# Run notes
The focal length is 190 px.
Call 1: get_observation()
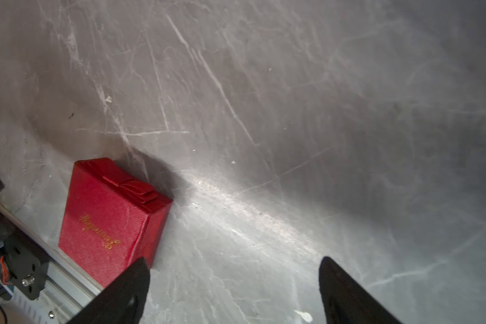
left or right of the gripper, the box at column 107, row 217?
Left

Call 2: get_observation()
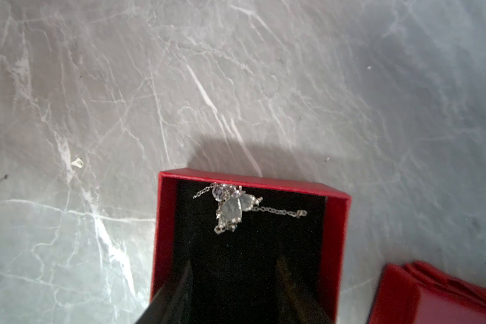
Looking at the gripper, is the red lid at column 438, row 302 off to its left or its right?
Right

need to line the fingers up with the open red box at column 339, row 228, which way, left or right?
Right

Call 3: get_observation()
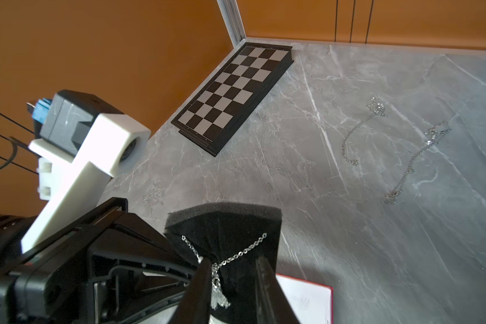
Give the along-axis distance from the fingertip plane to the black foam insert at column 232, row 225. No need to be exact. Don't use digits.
Three centimetres

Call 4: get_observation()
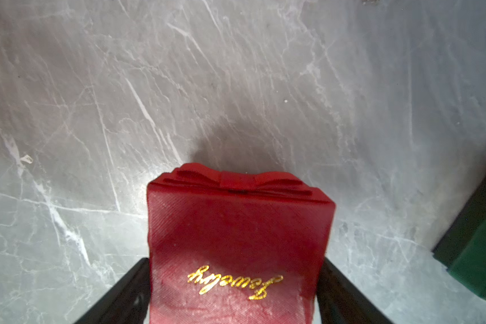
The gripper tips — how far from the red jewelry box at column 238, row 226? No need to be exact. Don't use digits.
Three centimetres

